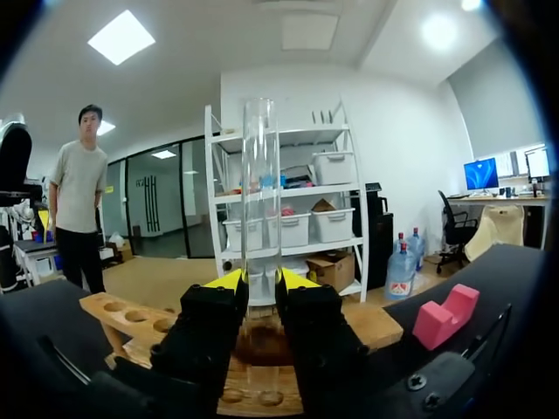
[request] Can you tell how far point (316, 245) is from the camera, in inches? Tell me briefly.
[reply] Point (316, 245) is at a depth of 49.8 inches.
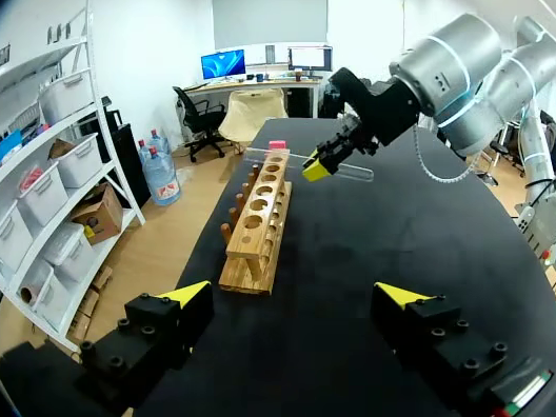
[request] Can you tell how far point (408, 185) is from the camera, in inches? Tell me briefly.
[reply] Point (408, 185) is at a depth of 17.3 inches.
